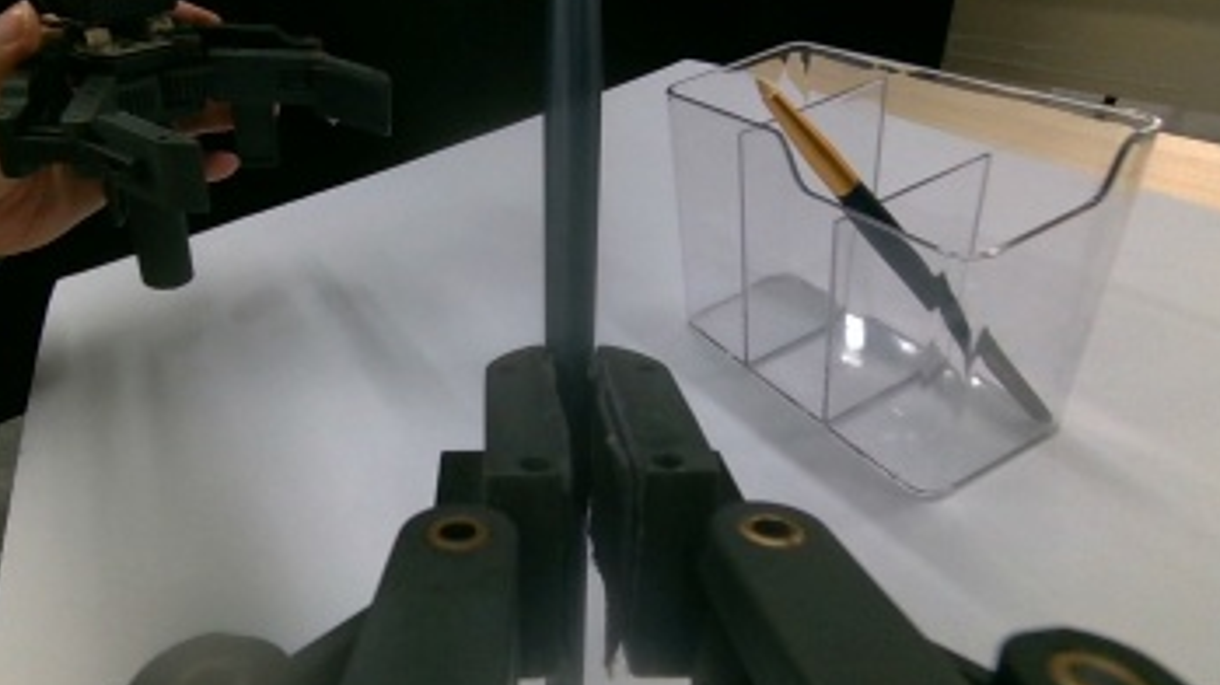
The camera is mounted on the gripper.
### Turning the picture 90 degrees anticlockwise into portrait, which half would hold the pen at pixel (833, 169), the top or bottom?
Top.

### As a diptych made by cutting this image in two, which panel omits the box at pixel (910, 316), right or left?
Left.

